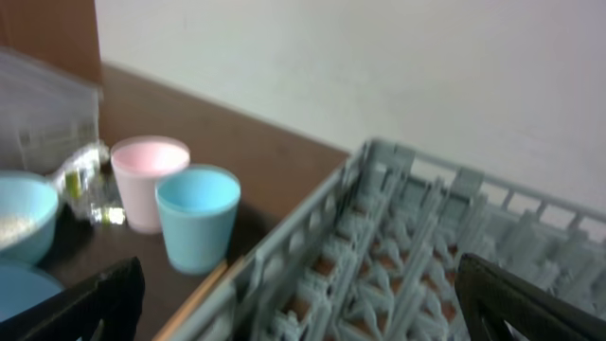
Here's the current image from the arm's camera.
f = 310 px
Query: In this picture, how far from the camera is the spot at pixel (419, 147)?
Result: It's roughly 582 millimeters from the lens.
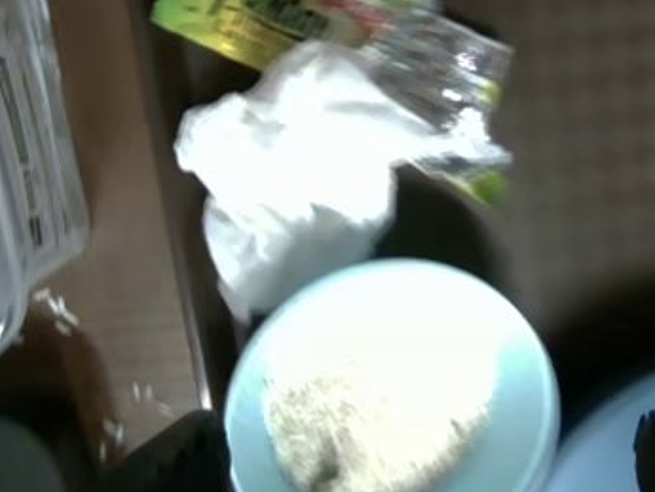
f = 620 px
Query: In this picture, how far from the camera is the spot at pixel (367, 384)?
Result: It's roughly 251 millimeters from the lens.
